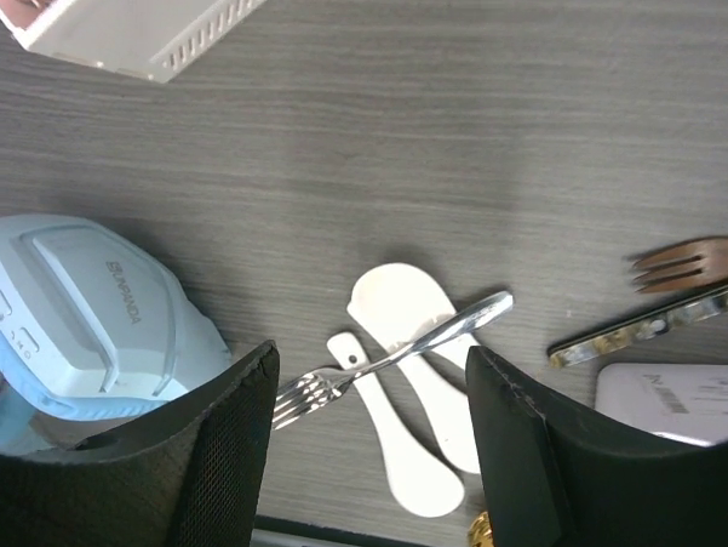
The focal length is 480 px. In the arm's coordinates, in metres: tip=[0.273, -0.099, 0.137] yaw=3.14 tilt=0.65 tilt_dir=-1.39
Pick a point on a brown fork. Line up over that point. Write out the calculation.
Brown fork: at (697, 263)
Spot straight below the gripper: (405, 283)
Error right in the picture ≈ 0.147 m
Error up in the picture ≈ 0.011 m
Picture right, in the arm's axes = (cos(yaw), sin(yaw)) = (cos(3.14), sin(3.14)) = (-1.000, 0.002)
Picture up, in the arm's axes = (-sin(yaw), cos(yaw)) = (-0.002, -1.000)
Move = error right × picture right + error up × picture up = 0.147 × (-1.000, 0.002) + 0.011 × (-0.002, -1.000) = (-0.147, -0.011) m
Goal = tip + move = (0.273, -0.099) + (-0.147, -0.011) = (0.126, -0.110) m
Distance to move = √((-0.147)² + (-0.011)²) = 0.147 m
Lined up already (within 0.02 m)? 0.147 ≥ 0.02, so no
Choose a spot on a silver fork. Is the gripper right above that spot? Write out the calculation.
Silver fork: at (320, 387)
Spot straight below the gripper: (405, 283)
Error right in the picture ≈ -0.054 m
Error up in the picture ≈ -0.072 m
Picture right, in the arm's axes = (cos(yaw), sin(yaw)) = (cos(3.14), sin(3.14)) = (-1.000, 0.002)
Picture up, in the arm's axes = (-sin(yaw), cos(yaw)) = (-0.002, -1.000)
Move = error right × picture right + error up × picture up = -0.054 × (-1.000, 0.002) + (-0.072) × (-0.002, -1.000) = (0.054, 0.072) m
Goal = tip + move = (0.273, -0.099) + (0.054, 0.072) = (0.327, -0.027) m
Distance to move = √(0.054² + 0.072²) = 0.090 m
Lined up (within 0.02 m)? 0.090 ≥ 0.02, so no
